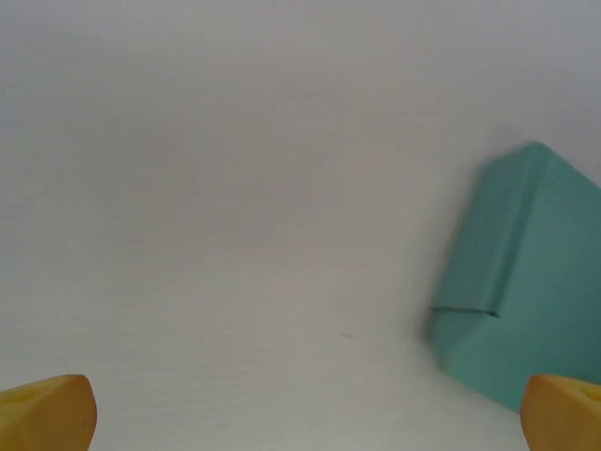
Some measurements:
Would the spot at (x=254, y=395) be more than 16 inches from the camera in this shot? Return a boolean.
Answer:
false
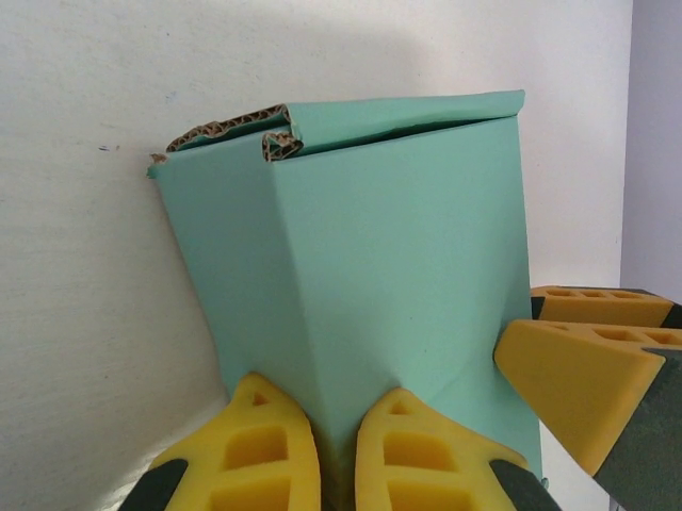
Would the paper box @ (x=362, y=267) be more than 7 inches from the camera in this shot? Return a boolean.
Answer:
false
